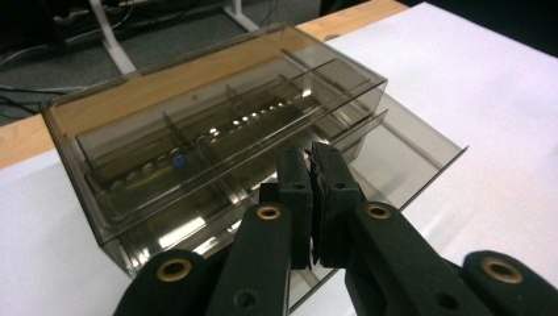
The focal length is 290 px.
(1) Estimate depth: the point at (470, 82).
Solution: 0.419 m
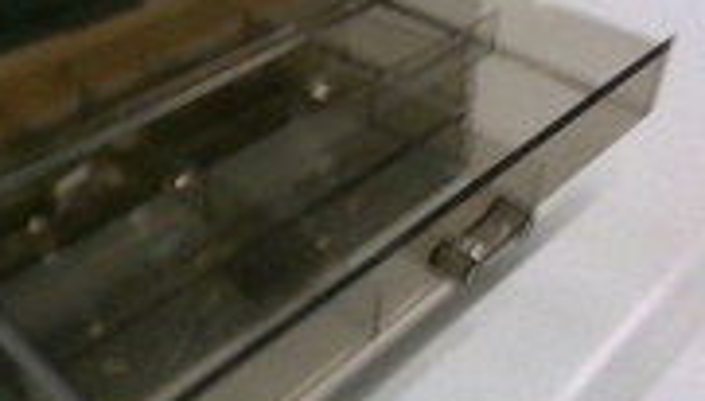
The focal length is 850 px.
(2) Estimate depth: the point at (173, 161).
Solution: 0.249 m
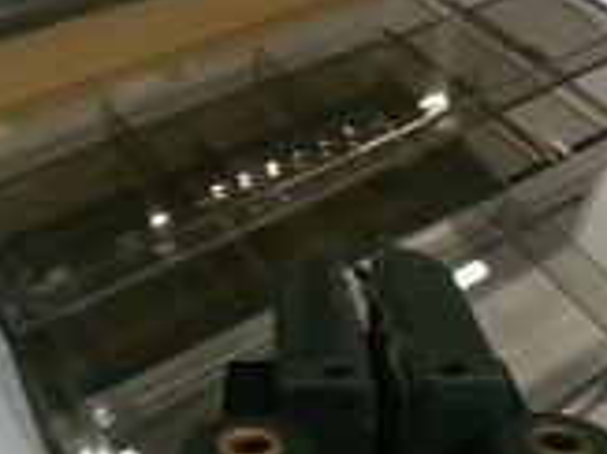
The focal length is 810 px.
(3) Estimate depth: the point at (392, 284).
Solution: 0.099 m
